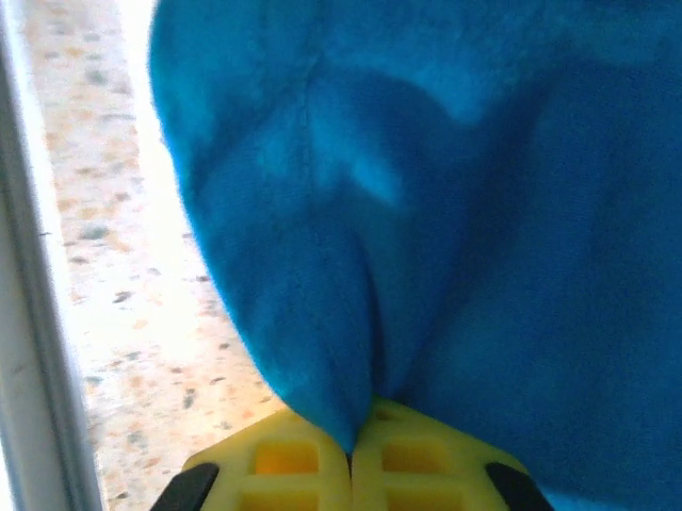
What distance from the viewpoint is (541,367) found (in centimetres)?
9.2

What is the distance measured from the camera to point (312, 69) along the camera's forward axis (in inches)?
2.96

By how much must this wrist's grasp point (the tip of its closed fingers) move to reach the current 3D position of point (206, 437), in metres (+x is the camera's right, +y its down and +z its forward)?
(-0.032, 0.006, 0.001)

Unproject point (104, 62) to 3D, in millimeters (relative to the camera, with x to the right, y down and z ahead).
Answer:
(-43, -35, 74)

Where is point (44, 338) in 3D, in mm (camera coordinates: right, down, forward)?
(-61, 16, 85)

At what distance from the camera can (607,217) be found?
0.086 m

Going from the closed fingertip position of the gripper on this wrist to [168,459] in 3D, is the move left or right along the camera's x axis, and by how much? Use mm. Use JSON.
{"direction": "left", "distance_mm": 41}

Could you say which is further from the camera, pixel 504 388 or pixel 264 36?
pixel 504 388

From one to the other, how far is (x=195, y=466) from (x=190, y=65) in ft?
0.212

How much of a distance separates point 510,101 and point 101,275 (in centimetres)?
8.8

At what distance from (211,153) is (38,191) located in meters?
0.036

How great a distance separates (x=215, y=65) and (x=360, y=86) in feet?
0.085

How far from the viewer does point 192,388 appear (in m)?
0.091

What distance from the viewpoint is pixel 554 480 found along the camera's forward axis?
0.317ft

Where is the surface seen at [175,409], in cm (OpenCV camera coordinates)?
(-3.7, 3.3, 9.2)

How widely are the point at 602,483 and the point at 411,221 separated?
7.7 centimetres

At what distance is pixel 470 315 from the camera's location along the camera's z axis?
0.294ft

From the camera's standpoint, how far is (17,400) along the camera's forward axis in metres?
0.087

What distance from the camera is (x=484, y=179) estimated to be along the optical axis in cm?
8.4

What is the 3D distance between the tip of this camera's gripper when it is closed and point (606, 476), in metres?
0.062

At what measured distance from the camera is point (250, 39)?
71mm

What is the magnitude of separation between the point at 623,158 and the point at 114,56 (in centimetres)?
10.0
